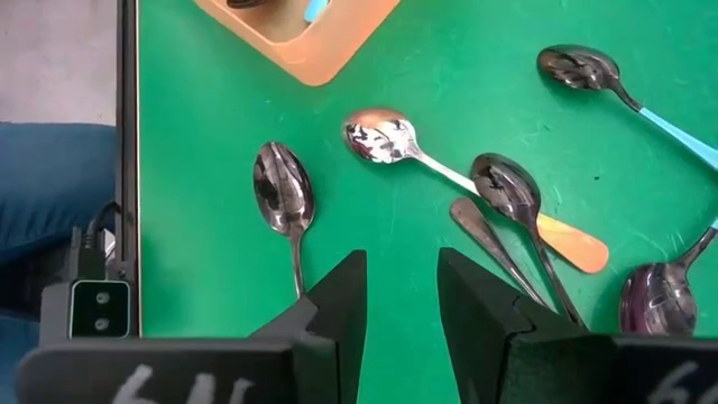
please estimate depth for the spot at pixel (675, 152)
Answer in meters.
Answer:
0.231
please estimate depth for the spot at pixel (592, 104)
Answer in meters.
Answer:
0.247
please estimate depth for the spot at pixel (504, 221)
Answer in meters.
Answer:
0.242
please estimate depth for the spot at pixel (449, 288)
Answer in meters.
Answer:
0.091
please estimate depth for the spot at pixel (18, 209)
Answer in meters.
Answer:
0.411
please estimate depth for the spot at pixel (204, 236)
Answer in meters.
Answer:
0.287
